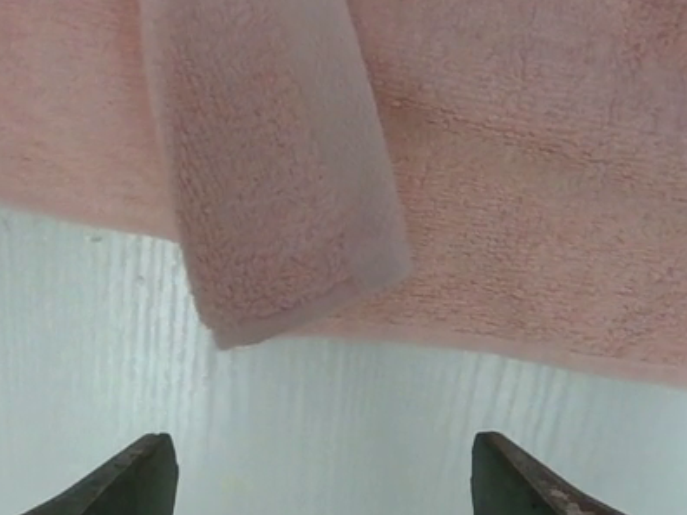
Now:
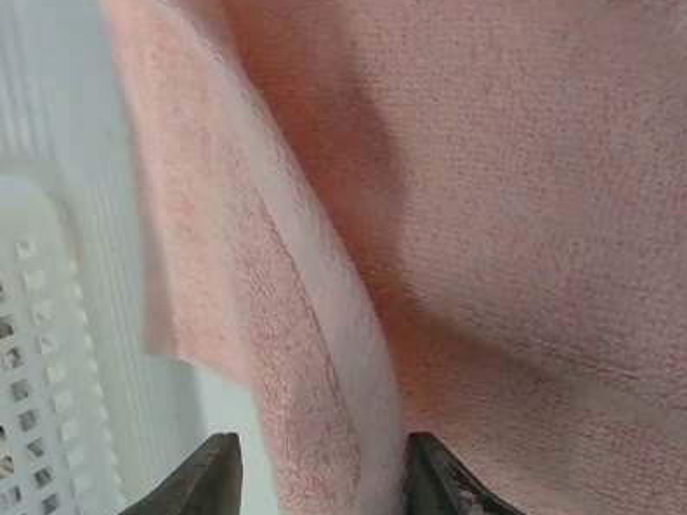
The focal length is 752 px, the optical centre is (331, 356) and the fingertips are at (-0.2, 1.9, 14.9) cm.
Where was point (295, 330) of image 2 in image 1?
[272, 106]
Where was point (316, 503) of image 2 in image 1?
[298, 281]
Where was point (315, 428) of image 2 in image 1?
[294, 207]
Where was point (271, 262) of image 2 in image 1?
[252, 32]
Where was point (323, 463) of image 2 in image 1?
[304, 239]
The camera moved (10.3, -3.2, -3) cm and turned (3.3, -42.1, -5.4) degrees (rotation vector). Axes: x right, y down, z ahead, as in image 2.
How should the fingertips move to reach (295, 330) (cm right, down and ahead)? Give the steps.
Match in image 1: (272, 106)
Lens distortion: small
Corrected for the turn = (272, 106) rotated by (-3.3, 42.1, 5.4) degrees = (936, 121)
Disparity in x = 936 - 295 = 641 px
Pixels from centre = 936 - 331 = 605 px
Depth = (focal length × move right - pixels from centre × move ahead) / disparity = (752 × 10.3 - 605 × (-3)) / 641 = (7745.6 - (-1815)) / 641 = 9560.6 / 641 = 14.9 cm
Right of the camera = (x - centre x) × depth / focal length = (295 - 331) × 14.9 / 752 = -0.7 cm
Down from the camera = (y - centre y) × depth / focal length = (330 - 356) × 14.9 / 752 = -0.5 cm
From the fingertips = (right, down, depth) - fingertips = (-0.7, -0.5, 14.9) - (-0.2, 1.9, 14.9) = (-0.5, -2.4, 0.0) cm
Would the fingertips close on that exact spot? no
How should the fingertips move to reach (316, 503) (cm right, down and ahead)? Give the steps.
Match in image 1: (298, 281)
Lens distortion: small
Corrected for the turn = (298, 281) rotated by (-3.3, 42.1, 5.4) degrees = (959, 340)
Disparity in x = 959 - 316 = 643 px
Pixels from centre = 959 - 331 = 628 px
Depth = (focal length × move right - pixels from centre × move ahead) / disparity = (752 × 10.3 - 628 × (-3)) / 643 = (7745.6 - (-1884)) / 643 = 9629.6 / 643 = 15.0 cm
Right of the camera = (x - centre x) × depth / focal length = (316 - 331) × 15.0 / 752 = -0.3 cm
Down from the camera = (y - centre y) × depth / focal length = (503 - 356) × 15.0 / 752 = 2.9 cm
From the fingertips = (right, down, depth) - fingertips = (-0.3, 2.9, 15.0) - (-0.2, 1.9, 14.9) = (-0.1, 1.0, 0.1) cm
Would the fingertips close on that exact spot? yes
